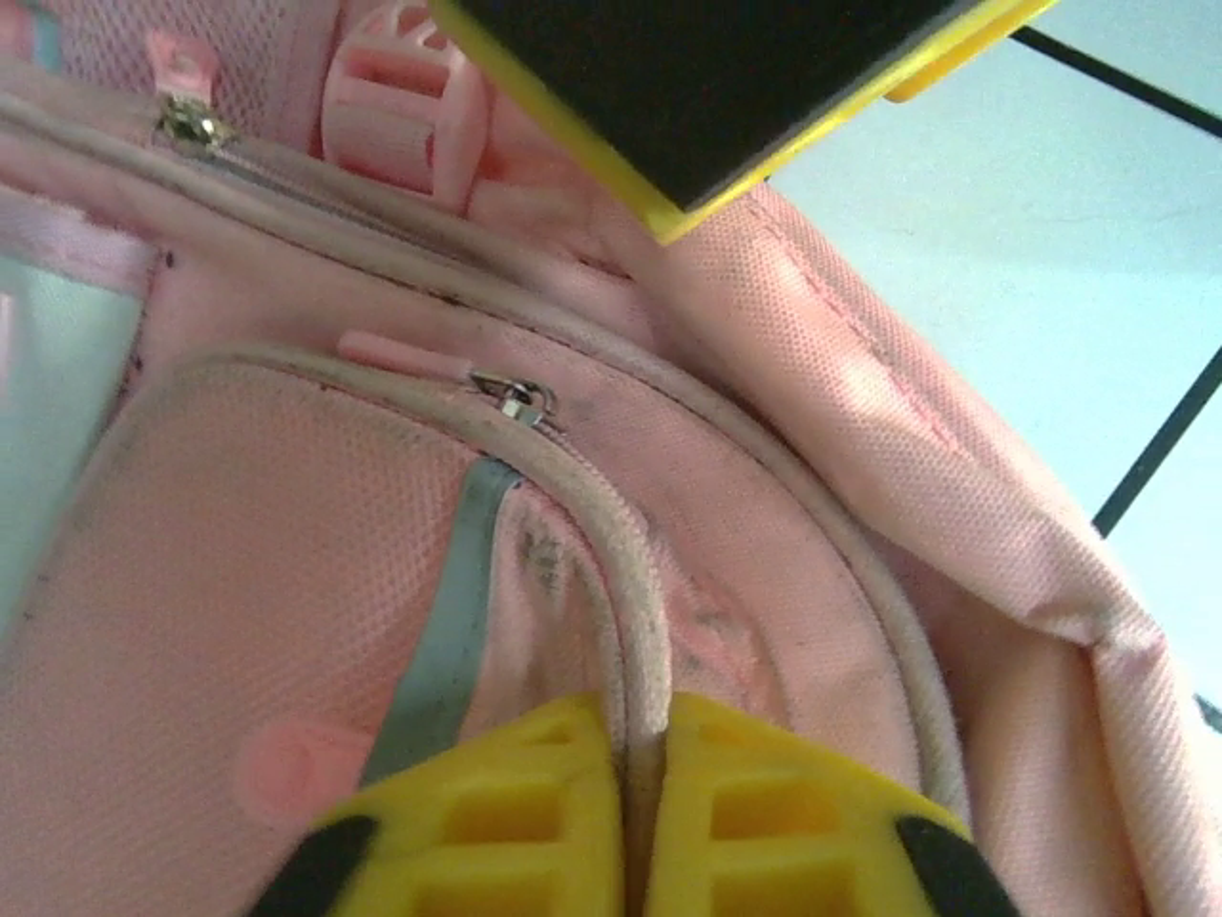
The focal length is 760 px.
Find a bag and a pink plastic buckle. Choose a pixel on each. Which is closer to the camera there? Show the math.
Bag: at (430, 476), depth ≈ 11.6 cm
Pink plastic buckle: at (405, 96), depth ≈ 13.6 cm
Comparison: 11.6 < 13.6
Closer: bag
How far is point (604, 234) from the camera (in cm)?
12.7
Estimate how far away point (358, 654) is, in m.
0.117
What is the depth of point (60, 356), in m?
0.145
